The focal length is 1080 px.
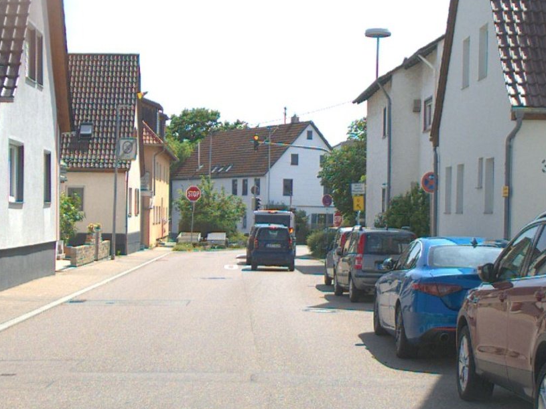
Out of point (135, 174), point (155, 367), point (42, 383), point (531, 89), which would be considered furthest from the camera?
point (135, 174)

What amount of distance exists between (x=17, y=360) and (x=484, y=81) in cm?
1532

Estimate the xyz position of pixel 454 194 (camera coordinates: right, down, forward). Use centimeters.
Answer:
(466, -24, 2810)

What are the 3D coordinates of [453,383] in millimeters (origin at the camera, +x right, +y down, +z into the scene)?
(1841, 1741, 11079)

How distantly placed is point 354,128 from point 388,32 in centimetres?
789

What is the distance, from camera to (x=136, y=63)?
54623mm

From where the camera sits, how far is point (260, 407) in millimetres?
9244

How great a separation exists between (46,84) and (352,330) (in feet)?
47.6

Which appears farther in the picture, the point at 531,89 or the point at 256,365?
the point at 531,89

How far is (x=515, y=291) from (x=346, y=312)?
37.8ft

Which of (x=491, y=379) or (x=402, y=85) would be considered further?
(x=402, y=85)

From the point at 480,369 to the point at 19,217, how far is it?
16795 mm

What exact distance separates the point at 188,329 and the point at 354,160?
127ft

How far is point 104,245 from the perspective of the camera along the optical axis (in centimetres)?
4334

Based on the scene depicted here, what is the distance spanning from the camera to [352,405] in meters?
9.42

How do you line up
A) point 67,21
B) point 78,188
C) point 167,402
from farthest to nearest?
point 78,188 > point 67,21 > point 167,402

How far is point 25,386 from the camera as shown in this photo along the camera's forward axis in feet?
34.2

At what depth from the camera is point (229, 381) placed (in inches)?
423

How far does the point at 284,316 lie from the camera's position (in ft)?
62.3

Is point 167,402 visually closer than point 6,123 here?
Yes

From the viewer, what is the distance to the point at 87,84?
177ft

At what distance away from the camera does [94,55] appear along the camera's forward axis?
54.9 metres

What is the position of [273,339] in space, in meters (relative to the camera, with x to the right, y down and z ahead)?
(0.01, 1.79, 14.95)
